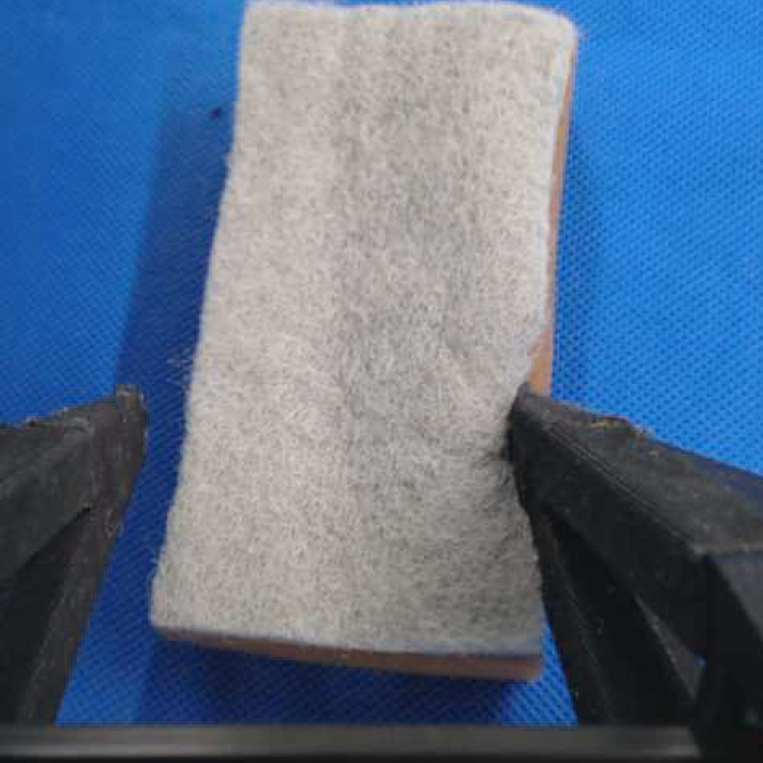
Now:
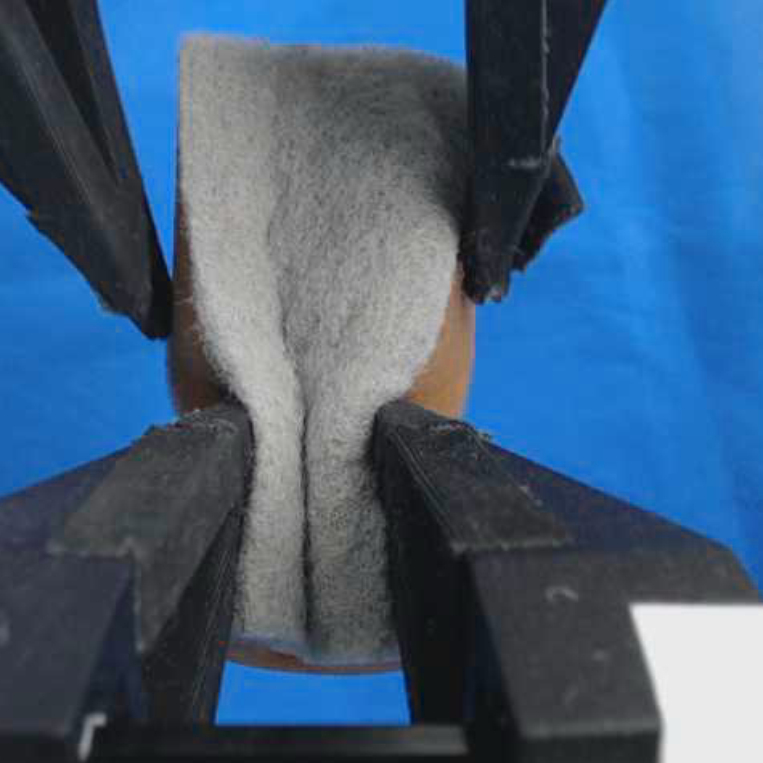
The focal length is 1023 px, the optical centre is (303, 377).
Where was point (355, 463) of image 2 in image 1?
moved
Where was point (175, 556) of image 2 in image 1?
on the gripper
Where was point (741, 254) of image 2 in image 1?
out of view
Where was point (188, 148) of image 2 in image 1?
moved
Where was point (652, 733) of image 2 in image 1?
on the gripper
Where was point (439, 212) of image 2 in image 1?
moved
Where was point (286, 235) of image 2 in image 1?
moved
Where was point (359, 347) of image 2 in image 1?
moved
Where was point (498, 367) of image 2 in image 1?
out of view
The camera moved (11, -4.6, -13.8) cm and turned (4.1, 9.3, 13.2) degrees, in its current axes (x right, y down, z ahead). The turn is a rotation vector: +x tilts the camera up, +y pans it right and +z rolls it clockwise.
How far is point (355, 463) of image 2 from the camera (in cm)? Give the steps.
Match in image 1: it moved, so can't triangulate
Depth ≈ 14.7 cm
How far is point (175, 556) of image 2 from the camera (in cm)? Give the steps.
Match in image 1: it moves with the camera, so can't triangulate
Depth ≈ 9.1 cm
